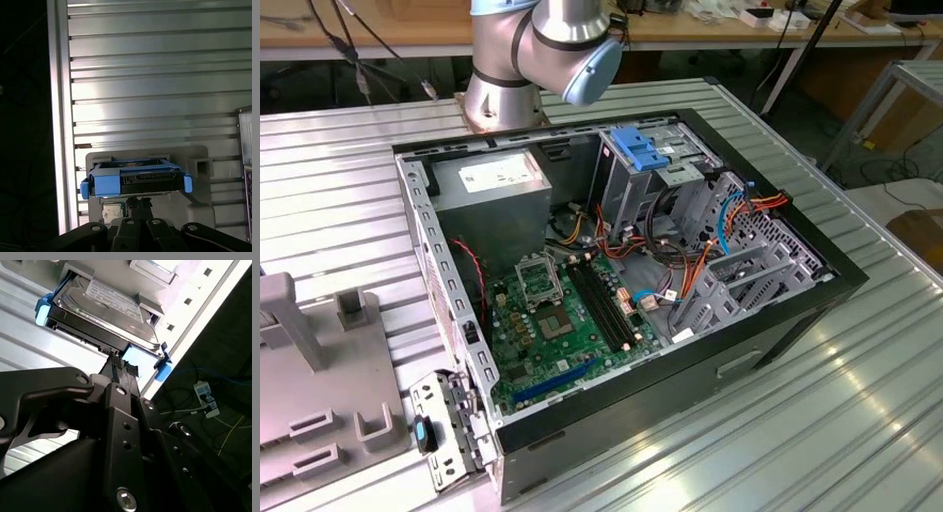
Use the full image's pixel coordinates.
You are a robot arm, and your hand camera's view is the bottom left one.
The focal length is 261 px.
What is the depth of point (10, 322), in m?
0.364
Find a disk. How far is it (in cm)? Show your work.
Position in the image: (111, 306)
Edges: (64, 286), (153, 331)
Size in pixels = sqrt((153 - 64)**2 + (331 - 286)**2) = 100 px
Physical size ~ 9.0 cm
Distance from the camera = focal length * physical size / size in pixels = 261 * 9.0 / 100 = 23.5 cm
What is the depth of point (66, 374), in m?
0.112
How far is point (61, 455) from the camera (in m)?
0.078
